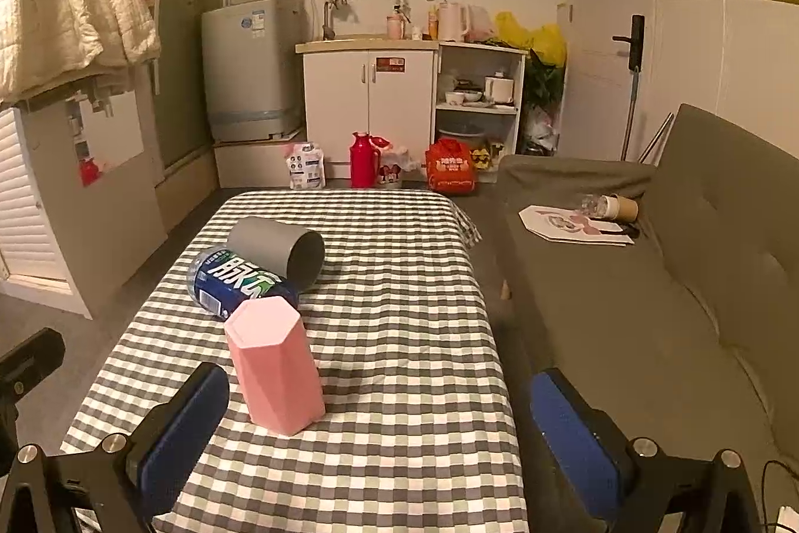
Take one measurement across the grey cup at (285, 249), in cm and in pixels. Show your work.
Actual size ≈ 11.3 cm
Edge pixels: (240, 219), (320, 272)
Size in pixels = √((320 - 240)² + (272 - 219)²) = 96 px
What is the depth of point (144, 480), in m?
0.053
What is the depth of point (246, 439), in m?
0.246
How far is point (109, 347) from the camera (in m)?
0.928
